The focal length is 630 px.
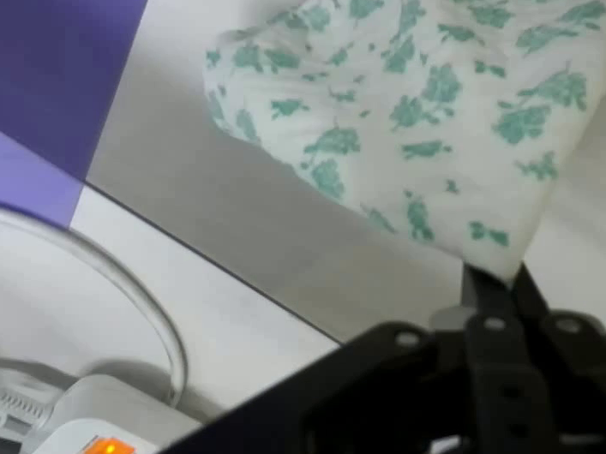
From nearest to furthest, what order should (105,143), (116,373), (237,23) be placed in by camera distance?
(237,23) < (105,143) < (116,373)

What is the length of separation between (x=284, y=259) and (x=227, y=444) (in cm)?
28.6

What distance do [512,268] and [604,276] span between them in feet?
0.988

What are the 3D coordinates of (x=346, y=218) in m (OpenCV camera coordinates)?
(0.026, -0.005, 0.369)

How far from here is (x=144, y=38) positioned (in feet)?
1.031

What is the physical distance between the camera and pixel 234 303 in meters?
0.390

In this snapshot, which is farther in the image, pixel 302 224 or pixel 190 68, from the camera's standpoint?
pixel 302 224

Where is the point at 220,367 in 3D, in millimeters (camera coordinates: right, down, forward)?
(-51, 90, 410)

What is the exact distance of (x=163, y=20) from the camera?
0.310 m

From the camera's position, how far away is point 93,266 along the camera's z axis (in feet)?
1.195

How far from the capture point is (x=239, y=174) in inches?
13.83

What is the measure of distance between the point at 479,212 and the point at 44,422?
1.046ft

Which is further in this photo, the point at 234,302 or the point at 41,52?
the point at 234,302

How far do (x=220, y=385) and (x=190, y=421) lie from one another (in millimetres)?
27

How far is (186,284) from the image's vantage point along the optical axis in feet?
1.248

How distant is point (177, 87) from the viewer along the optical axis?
326 mm

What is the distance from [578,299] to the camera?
0.412m
